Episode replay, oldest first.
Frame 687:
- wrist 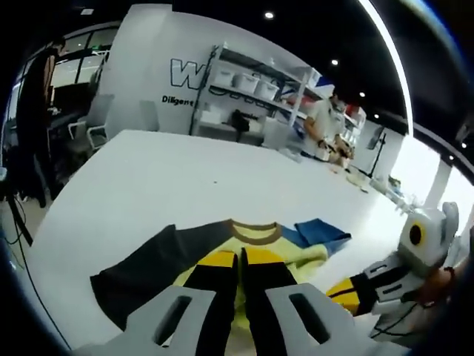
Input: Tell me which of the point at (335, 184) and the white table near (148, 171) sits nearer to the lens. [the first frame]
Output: white table near (148, 171)
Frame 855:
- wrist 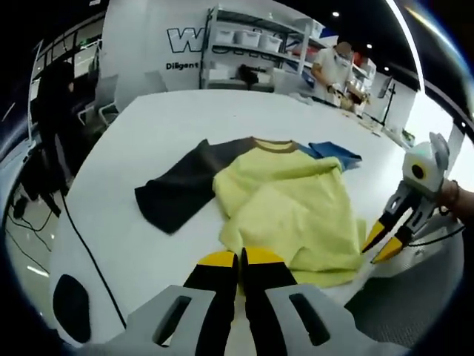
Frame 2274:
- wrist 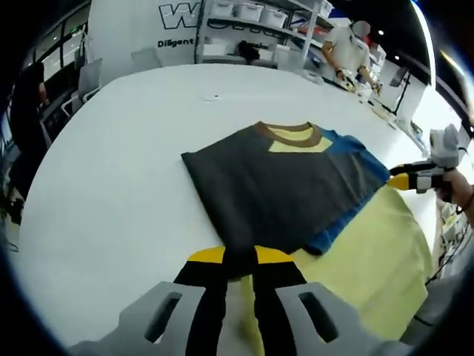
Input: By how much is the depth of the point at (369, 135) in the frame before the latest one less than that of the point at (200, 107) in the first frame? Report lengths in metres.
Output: 1.02
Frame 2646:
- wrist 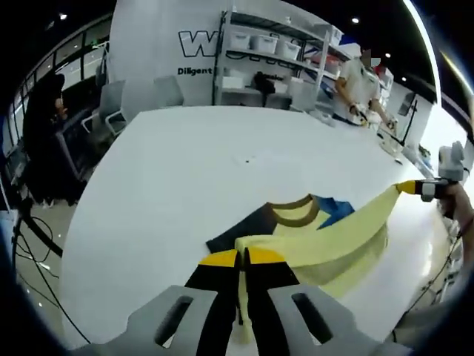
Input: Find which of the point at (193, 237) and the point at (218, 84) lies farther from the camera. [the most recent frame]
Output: point at (218, 84)
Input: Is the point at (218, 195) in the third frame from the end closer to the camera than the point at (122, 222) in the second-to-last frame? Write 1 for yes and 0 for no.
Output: 0
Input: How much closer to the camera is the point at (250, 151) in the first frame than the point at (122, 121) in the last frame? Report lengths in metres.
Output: 0.30
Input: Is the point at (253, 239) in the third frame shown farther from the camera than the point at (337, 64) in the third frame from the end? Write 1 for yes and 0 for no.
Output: 0
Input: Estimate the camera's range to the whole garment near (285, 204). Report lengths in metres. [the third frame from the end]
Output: 0.23
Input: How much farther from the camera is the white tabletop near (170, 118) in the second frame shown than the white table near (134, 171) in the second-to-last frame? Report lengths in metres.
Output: 0.31
